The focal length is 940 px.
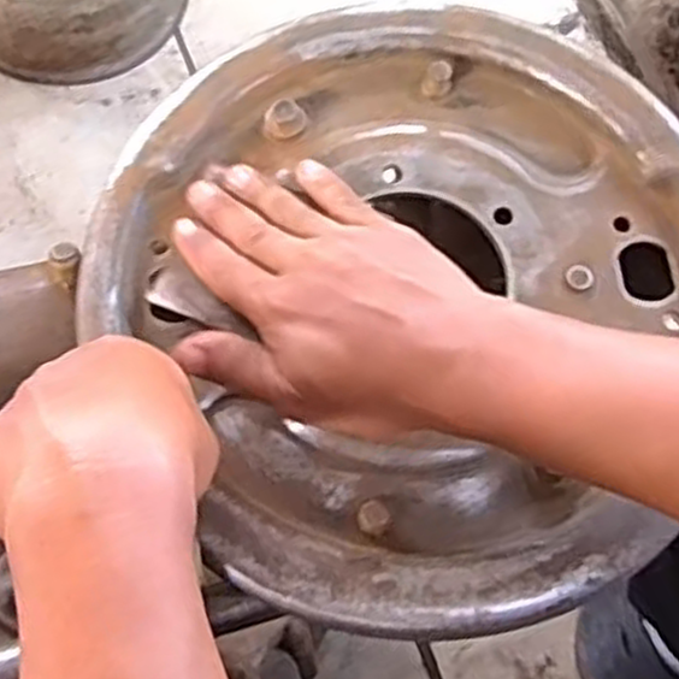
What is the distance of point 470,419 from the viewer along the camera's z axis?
35.9 cm

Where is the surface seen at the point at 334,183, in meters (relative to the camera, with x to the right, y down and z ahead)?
(-0.003, -0.074, 0.439)

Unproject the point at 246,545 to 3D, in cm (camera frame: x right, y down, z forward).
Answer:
(-3.9, 8.5, 39.4)

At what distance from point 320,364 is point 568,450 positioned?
99 mm

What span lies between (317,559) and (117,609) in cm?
15.1

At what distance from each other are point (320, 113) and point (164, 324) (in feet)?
0.443

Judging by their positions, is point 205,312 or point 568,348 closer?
point 568,348

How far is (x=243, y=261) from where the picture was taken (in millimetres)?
425

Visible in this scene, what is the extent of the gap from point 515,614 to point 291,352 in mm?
137

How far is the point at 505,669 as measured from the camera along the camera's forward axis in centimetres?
73.8

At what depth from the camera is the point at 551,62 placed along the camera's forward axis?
465mm

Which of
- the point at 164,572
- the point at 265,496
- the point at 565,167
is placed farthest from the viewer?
the point at 565,167

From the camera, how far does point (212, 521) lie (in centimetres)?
39.9

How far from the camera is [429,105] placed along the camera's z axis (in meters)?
0.475

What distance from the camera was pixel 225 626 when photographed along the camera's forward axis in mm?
400

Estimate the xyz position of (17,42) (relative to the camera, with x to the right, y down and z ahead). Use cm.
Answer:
(-29.1, -26.8, 81.8)

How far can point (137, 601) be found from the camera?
10.04 inches

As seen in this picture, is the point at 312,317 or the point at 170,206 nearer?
the point at 312,317

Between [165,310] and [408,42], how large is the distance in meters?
0.184

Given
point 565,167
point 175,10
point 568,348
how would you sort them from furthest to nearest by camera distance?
point 175,10
point 565,167
point 568,348

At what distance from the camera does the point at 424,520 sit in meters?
0.416

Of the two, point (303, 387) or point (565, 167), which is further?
point (565, 167)

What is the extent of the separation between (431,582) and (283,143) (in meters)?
0.222
